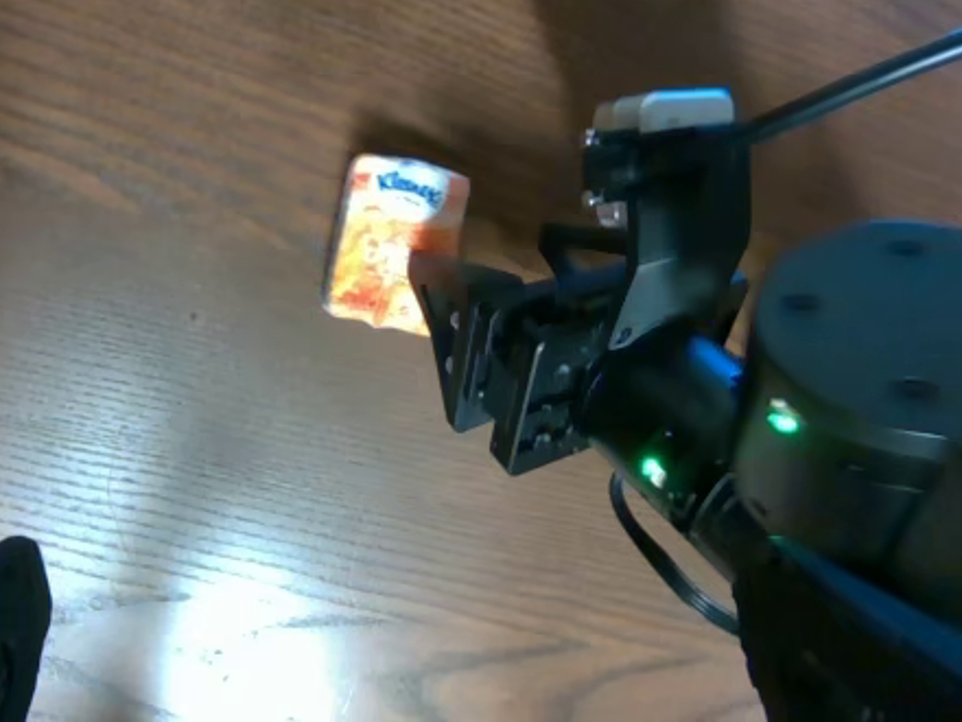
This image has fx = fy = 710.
the orange packet offset from gripper (L/R) - 0.7 centimetres right.
fingertips to the orange packet along approach axis - 23.3 centimetres.
